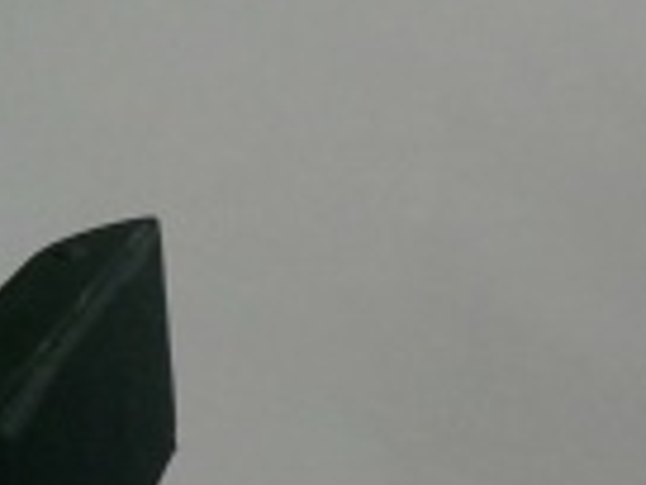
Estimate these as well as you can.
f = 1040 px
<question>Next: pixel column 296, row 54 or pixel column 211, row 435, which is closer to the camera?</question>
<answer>It's pixel column 211, row 435.</answer>
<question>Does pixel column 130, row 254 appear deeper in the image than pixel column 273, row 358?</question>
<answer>no</answer>
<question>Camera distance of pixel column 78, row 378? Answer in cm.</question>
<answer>8.2 cm from the camera.</answer>
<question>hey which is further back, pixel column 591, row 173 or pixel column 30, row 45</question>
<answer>That would be pixel column 30, row 45.</answer>
